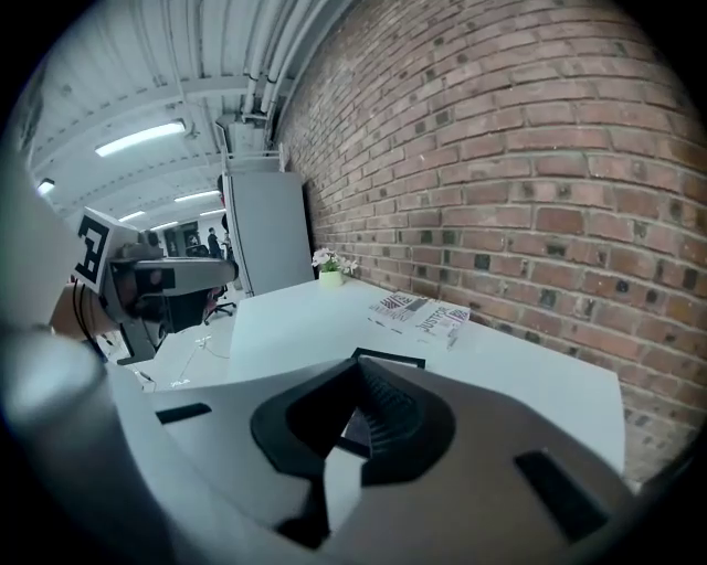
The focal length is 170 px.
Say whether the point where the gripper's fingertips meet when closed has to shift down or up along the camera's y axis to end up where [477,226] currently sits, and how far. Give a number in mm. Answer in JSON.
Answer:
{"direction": "up", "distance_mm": 185}

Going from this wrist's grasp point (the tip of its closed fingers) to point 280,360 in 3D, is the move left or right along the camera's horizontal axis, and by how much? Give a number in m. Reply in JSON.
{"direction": "left", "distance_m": 0.181}

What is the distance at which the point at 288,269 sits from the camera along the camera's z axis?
120.0cm

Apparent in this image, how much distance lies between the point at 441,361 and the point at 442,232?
0.354 m

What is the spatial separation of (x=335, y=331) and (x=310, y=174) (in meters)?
1.184

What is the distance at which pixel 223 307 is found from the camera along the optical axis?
2.338 m

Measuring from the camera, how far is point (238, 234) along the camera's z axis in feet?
3.120

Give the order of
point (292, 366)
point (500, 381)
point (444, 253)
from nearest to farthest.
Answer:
1. point (500, 381)
2. point (292, 366)
3. point (444, 253)

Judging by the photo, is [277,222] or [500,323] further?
[277,222]

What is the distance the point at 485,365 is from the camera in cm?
26.7

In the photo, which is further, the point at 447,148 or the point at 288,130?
the point at 288,130

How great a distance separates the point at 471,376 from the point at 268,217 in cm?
130.7

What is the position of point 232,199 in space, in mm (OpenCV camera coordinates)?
(-833, -521, 880)

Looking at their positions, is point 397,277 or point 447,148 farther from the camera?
point 397,277

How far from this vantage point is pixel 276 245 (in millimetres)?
1114

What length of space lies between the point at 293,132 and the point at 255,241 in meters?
1.186

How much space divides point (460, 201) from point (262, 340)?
2.217 feet

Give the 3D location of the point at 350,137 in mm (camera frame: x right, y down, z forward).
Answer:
(-39, -676, 656)

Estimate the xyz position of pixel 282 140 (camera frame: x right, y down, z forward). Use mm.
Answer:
(-951, -1709, 1605)

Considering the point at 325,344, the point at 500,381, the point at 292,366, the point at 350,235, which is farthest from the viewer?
the point at 350,235

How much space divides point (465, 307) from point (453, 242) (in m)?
0.191

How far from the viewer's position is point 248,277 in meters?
1.036

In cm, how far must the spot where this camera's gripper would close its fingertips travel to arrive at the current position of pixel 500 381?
32.8

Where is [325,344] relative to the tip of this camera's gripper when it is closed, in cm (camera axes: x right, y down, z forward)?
(-7.9, 11.8, 29.7)

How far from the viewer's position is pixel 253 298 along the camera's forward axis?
29.46 inches

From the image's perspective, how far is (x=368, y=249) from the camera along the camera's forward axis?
2.559ft

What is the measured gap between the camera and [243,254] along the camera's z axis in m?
0.991
